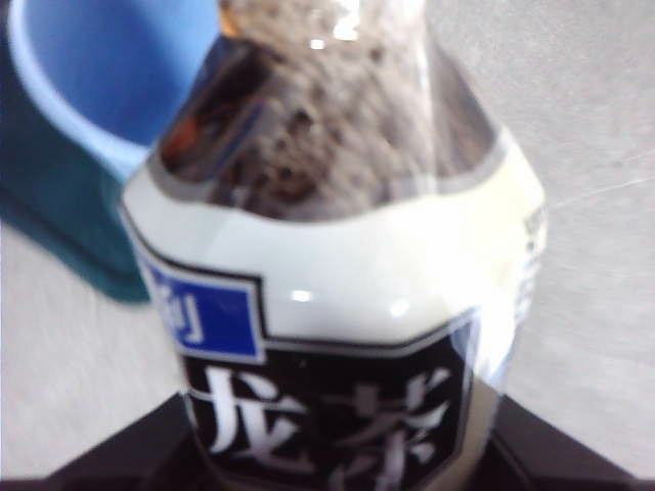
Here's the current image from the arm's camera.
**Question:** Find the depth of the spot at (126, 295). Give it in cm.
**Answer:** I'd say 22.9 cm.

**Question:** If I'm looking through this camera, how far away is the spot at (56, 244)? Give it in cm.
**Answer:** Roughly 22.0 cm.

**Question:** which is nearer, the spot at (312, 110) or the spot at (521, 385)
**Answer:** The spot at (312, 110) is closer to the camera.

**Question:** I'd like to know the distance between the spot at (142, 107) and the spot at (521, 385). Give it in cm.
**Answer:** Just about 29.3 cm.

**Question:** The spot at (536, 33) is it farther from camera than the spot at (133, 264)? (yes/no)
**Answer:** Yes

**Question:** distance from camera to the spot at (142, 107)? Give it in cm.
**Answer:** About 21.0 cm.

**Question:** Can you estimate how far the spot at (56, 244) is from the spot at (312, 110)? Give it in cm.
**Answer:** Close to 21.4 cm.

